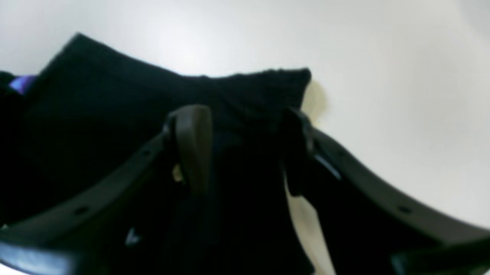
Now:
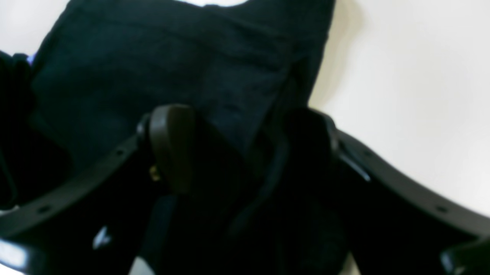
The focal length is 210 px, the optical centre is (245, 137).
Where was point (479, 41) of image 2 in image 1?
[378, 138]
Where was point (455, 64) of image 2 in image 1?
[363, 151]
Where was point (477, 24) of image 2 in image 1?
[378, 127]
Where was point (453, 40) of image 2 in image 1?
[363, 135]
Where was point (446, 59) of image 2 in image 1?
[358, 147]
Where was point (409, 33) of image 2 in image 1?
[337, 126]
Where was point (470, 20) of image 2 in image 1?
[374, 124]
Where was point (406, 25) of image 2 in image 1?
[336, 120]
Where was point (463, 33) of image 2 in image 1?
[369, 131]
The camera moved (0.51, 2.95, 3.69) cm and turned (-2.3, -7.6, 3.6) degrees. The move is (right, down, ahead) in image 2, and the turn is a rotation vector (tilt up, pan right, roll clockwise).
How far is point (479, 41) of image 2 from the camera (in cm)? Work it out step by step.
Same point in image 1: (378, 138)
Lens distortion: too large to triangulate
Depth by eye ≈ 8.4 cm
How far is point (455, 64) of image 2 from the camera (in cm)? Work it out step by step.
Same point in image 1: (363, 151)
Lens distortion: small
Without the rotation = (363, 151) rotated by (2.3, 7.6, -3.6) degrees = (403, 134)
Disparity in y = 134 - 64 = 70 px
Pixels from centre = 134 - 137 = -3 px
Depth = (focal length × move down - pixels from centre × move ahead) / disparity = (210 × 2.95 - (-3) × 3.69) / 70 = (619.5 - (-11.07)) / 70 = 630.57 / 70 = 9.0 cm
